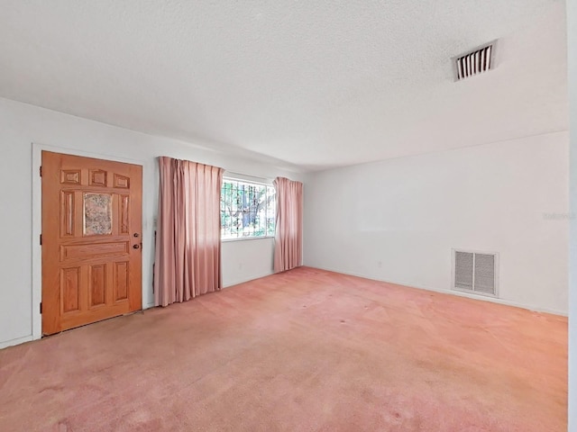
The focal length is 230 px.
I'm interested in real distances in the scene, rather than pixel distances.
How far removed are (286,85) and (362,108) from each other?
88 centimetres

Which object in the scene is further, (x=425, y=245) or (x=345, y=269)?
(x=345, y=269)

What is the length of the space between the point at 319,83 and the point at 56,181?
9.64ft

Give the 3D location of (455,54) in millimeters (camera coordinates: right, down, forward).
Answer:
(1148, -1110, 1587)

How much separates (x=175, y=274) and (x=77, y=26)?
284 centimetres

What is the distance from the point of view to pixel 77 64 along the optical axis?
1719 millimetres

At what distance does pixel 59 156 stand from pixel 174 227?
1446 millimetres

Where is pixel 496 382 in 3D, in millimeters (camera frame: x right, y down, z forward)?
(1630, 1311, 1813)

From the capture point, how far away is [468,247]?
3.70 meters

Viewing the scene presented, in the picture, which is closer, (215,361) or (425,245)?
(215,361)

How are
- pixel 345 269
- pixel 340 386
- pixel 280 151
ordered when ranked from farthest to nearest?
pixel 345 269, pixel 280 151, pixel 340 386

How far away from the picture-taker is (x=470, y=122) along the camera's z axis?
2742 mm

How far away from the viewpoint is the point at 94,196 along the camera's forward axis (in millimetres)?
2746

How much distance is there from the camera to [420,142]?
3.49 m

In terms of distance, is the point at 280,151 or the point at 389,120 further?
the point at 280,151

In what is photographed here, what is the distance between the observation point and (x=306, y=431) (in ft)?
4.59

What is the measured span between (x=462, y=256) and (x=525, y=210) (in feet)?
3.33

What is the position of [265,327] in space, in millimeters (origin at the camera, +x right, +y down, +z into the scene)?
(-270, 1307, 2715)

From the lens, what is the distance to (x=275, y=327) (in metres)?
2.72

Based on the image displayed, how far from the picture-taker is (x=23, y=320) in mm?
2338

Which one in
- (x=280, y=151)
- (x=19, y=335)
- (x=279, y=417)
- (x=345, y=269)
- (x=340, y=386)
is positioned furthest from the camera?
(x=345, y=269)

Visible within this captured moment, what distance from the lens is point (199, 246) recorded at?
370cm

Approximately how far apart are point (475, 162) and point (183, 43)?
4199 millimetres
